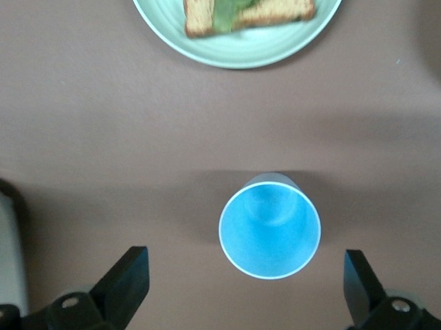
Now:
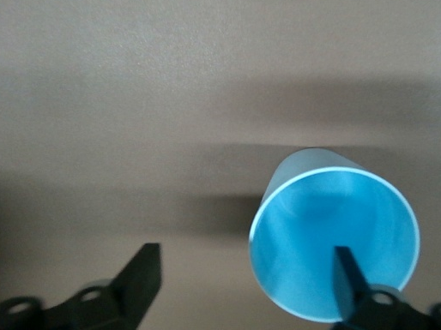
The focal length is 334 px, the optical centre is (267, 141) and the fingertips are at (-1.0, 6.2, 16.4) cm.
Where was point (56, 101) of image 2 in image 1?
[96, 142]
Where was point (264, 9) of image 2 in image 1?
[234, 84]
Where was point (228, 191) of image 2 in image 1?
[213, 203]
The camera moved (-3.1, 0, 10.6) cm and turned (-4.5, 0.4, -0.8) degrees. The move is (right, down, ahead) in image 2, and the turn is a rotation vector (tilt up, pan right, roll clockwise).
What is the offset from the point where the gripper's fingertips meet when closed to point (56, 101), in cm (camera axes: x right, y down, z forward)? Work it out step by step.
Same point in image 1: (96, 142)
Lens distortion: small
Corrected for the turn = (96, 142) rotated by (4.5, -0.4, 0.8) degrees = (93, 113)
Disparity in x = 93 - 56 = 37 px
Pixels from centre = 93 - 267 = -174 px
Depth = (focal length · move right - pixels from centre · move ahead) / disparity = (334 · (-3.1) - (-174) · 10.6) / 37 = (-1035.4 - (-1844.4)) / 37 = 809 / 37 = 21.9 cm
Right of the camera ≈ -14.1 cm
Down from the camera ≈ -2.6 cm
Offset = (right, down, depth) - fingertips = (-14.1, -2.6, 21.9) - (-1.0, 6.2, 16.4) = (-13.1, -8.8, 5.5) cm
Between the fingers? no
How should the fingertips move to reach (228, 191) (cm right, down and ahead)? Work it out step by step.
Same point in image 1: (213, 203)
Lens distortion: small, but the point shifts too little to triangulate reliably
Estimated depth ≈ 23.1 cm
Right of the camera = (x - centre x) · depth / focal length = (228 - 267) · 23.1 / 334 = -2.7 cm
Down from the camera = (y - centre y) · depth / focal length = (191 - 141) · 23.1 / 334 = 3.5 cm
Offset = (right, down, depth) - fingertips = (-2.7, 3.5, 23.1) - (-1.0, 6.2, 16.4) = (-1.7, -2.7, 6.7) cm
Between the fingers? no
